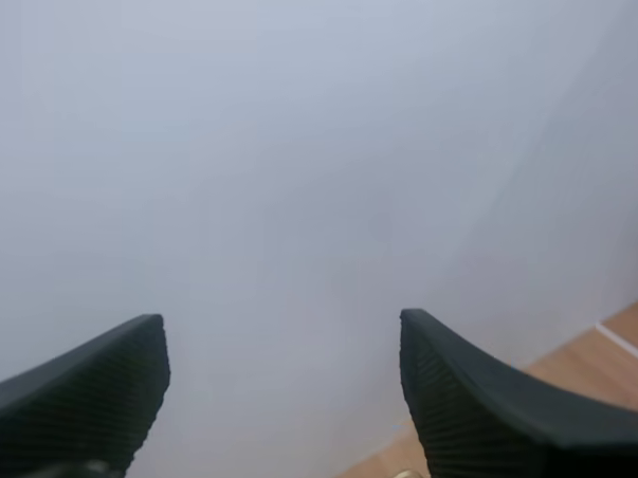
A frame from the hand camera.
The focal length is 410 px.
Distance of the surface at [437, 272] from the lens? The camera is 49.4 centimeters from the surface at [437, 272].
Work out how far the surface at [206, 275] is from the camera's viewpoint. Looks like 39.9 centimeters.
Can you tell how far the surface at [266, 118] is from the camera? It's about 35.4 centimeters away.
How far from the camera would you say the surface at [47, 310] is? Approximately 36.3 centimeters.
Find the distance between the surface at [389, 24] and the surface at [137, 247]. roughly 29.5 centimeters
